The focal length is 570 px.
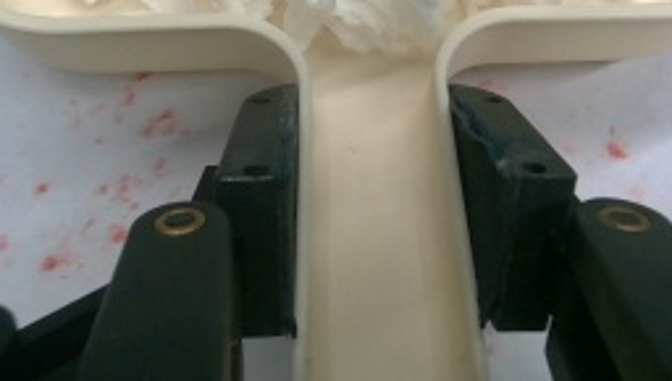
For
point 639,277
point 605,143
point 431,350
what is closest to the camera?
point 639,277

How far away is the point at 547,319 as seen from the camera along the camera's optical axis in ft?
0.256

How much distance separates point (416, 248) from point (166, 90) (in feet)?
0.240

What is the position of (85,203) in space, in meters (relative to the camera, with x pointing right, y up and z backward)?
(-0.055, -0.003, -0.127)

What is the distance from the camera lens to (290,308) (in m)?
0.077

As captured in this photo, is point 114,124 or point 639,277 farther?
point 114,124

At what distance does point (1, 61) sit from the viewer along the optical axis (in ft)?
0.443

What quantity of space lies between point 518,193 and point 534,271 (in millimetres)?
11

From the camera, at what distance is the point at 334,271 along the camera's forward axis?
0.094 m

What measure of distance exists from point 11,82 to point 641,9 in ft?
0.440

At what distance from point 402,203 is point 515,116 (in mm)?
24

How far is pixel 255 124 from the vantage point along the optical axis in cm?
8.8

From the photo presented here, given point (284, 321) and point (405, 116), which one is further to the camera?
point (405, 116)

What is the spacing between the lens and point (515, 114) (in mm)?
88

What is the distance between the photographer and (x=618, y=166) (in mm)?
128

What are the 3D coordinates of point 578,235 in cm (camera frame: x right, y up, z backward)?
(2.9, -0.5, -6.8)

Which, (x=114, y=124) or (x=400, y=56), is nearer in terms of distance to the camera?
(x=400, y=56)

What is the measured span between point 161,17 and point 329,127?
34 millimetres

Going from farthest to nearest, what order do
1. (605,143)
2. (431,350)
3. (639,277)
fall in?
(605,143)
(431,350)
(639,277)

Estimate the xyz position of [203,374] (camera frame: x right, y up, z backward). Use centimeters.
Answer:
(-1.2, -1.6, -5.1)

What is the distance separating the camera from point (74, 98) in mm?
133

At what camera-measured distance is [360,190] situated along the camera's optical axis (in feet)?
0.325
